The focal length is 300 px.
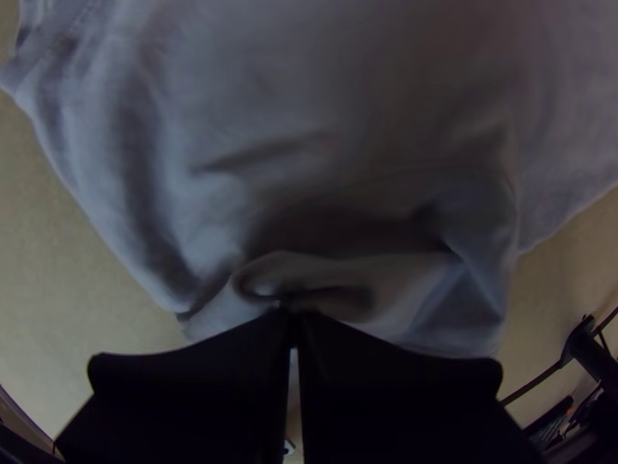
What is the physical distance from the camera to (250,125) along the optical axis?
0.109 meters

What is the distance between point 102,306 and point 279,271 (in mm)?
108

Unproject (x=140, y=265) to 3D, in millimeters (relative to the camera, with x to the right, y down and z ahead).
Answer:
(-78, 15, 121)

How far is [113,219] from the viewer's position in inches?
4.45

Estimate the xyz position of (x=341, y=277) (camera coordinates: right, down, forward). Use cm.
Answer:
(1.3, 1.9, 12.2)

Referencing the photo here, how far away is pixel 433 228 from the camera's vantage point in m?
0.130

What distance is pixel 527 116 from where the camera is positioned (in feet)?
0.386

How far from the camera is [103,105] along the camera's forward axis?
0.313 ft

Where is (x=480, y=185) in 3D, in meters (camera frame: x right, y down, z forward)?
(0.081, -0.022, 0.122)

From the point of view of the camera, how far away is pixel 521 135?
0.120m

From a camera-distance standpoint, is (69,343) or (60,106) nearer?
(60,106)

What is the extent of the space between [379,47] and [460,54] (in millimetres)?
41

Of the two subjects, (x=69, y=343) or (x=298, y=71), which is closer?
(x=298, y=71)

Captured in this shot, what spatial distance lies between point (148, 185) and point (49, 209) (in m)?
0.071

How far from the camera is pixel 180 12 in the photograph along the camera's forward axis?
9.0 cm

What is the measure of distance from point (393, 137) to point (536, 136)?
0.300 feet

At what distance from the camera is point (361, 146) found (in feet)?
0.382

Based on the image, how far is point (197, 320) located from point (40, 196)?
0.113m

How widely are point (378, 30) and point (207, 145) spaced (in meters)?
0.089

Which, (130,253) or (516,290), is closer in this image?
(130,253)

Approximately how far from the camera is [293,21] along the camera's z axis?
0.100 m
